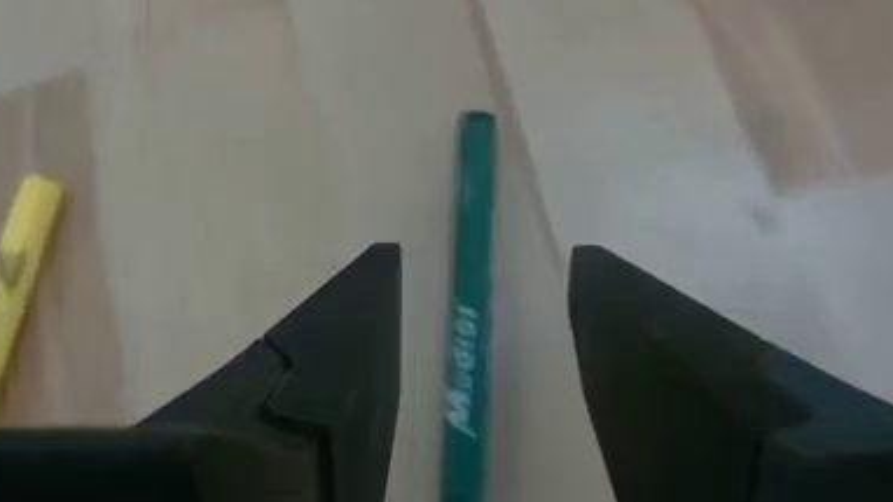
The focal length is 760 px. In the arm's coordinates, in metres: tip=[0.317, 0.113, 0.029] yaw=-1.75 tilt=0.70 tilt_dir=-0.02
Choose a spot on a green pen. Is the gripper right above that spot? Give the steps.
Green pen: at (466, 330)
Going straight down, the gripper lands at: (501, 309)
Error right in the image ≈ -0.007 m
Error up in the image ≈ -0.004 m
Image right, in the arm's axes = (cos(yaw), sin(yaw)) = (cos(-1.75), sin(-1.75)) = (-0.178, -0.984)
Image up, in the arm's axes = (-sin(yaw), cos(yaw)) = (0.984, -0.178)
Move = error right × image right + error up × image up = -0.007 × (-0.178, -0.984) + (-0.004) × (0.984, -0.178) = (-0.003, 0.008) m
Target = tip + move = (0.317, 0.113) + (-0.003, 0.008) = (0.314, 0.121) m
Length of the move = √((-0.003)² + 0.008²) = 0.009 m
Lined up (within 0.02 m)? 0.009 < 0.02, so yes
